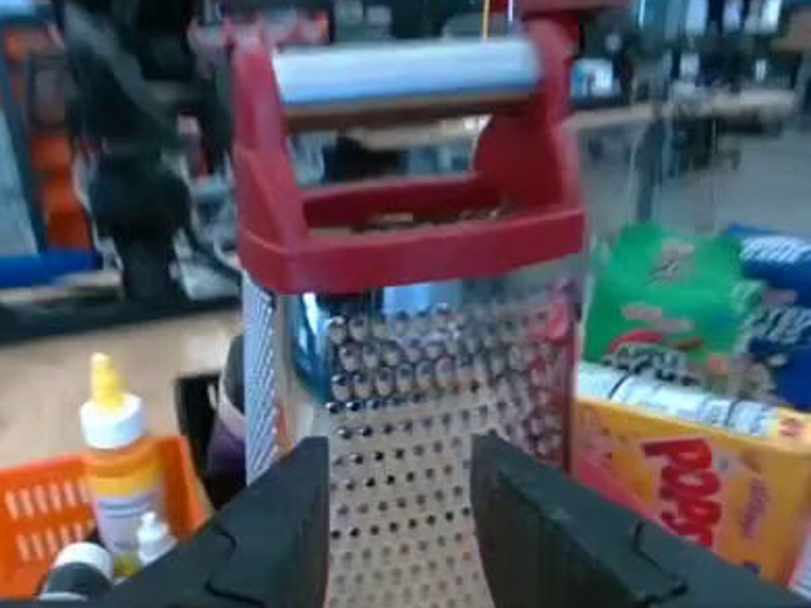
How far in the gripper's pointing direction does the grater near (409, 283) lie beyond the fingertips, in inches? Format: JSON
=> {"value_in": 3.9}
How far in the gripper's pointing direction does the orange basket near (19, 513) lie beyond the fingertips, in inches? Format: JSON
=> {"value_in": 7.6}
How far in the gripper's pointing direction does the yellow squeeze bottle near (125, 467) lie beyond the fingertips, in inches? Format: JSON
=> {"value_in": 6.7}
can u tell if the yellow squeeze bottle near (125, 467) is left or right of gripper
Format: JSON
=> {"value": "left"}
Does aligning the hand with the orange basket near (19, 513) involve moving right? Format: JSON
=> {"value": false}
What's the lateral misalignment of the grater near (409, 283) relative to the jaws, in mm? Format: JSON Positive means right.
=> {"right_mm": 12}
